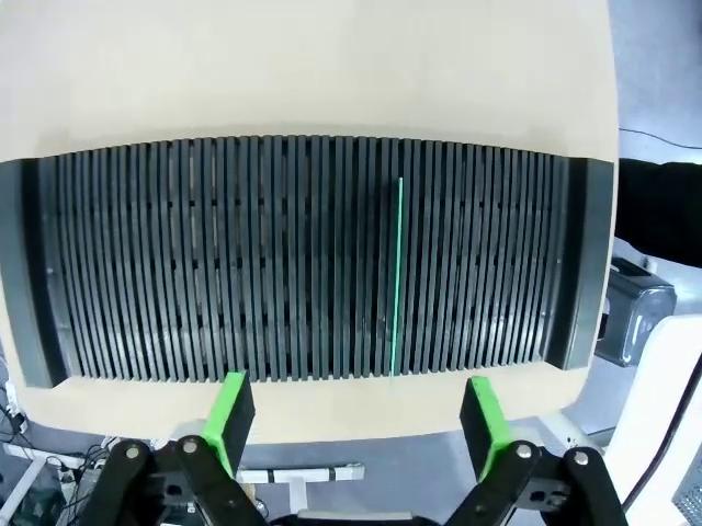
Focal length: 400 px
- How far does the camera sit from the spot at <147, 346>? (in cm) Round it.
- 27 cm
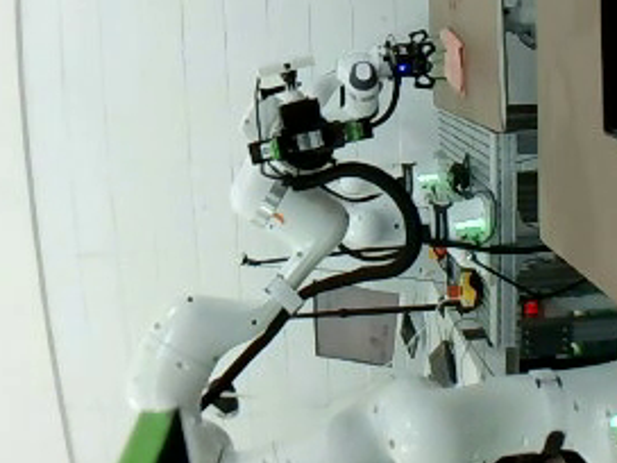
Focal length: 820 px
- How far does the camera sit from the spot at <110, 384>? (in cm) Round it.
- 370 cm
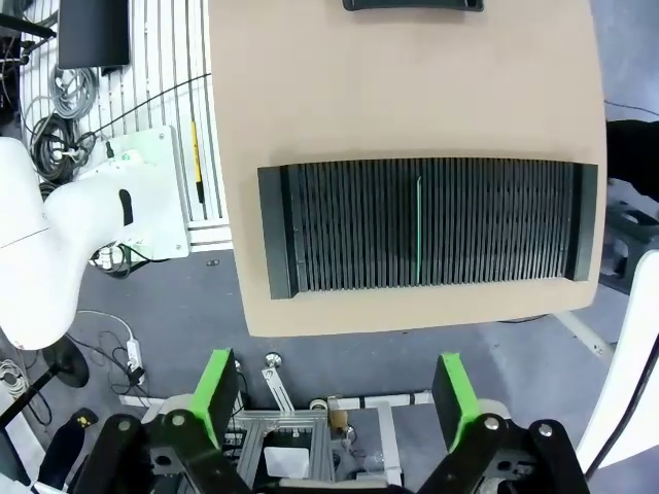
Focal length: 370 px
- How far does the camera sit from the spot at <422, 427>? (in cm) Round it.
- 171 cm
